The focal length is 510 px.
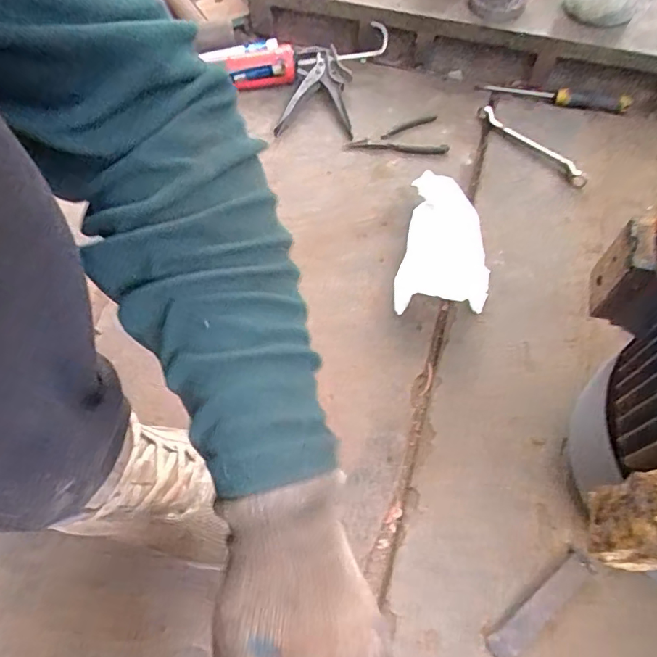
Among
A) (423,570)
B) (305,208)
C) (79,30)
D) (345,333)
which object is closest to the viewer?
(79,30)

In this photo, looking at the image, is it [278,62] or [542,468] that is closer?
[542,468]

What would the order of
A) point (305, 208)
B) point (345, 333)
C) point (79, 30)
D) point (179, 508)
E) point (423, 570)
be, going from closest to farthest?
point (79, 30)
point (179, 508)
point (423, 570)
point (345, 333)
point (305, 208)

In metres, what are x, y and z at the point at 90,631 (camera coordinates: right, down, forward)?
(-0.221, 0.281, 0.473)

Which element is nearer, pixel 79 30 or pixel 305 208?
pixel 79 30

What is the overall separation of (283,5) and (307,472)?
2.722 feet

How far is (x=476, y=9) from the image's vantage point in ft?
2.68

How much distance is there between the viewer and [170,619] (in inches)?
18.68

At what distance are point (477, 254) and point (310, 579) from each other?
476 mm

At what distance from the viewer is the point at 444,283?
581 millimetres

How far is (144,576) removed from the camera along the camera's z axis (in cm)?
49.1

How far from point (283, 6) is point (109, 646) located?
89.5cm

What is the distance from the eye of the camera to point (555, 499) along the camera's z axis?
52.1 cm

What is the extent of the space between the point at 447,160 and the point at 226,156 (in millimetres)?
556

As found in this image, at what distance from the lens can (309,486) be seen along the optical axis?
23.6 cm

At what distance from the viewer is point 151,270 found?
10.03 inches

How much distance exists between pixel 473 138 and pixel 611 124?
22.8 centimetres

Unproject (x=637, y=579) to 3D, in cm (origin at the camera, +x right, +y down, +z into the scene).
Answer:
(29.6, 24.0, 48.7)

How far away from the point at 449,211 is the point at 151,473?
460 mm

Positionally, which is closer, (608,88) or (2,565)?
(2,565)

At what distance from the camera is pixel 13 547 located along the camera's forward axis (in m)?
0.50

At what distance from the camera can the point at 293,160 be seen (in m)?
0.73

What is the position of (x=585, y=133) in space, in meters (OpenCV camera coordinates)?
(0.399, -0.304, 0.790)
